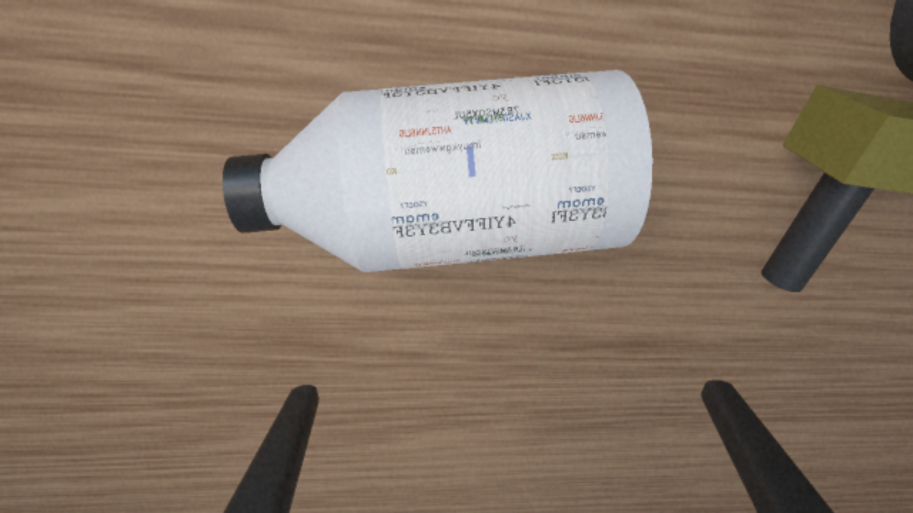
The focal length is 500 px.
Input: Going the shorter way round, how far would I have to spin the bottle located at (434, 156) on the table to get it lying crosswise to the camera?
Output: 3°
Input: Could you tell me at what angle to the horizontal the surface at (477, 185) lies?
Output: 20°
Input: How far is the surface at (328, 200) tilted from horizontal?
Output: 40°
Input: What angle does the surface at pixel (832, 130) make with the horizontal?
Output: 90°
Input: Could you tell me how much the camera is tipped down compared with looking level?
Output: 55°
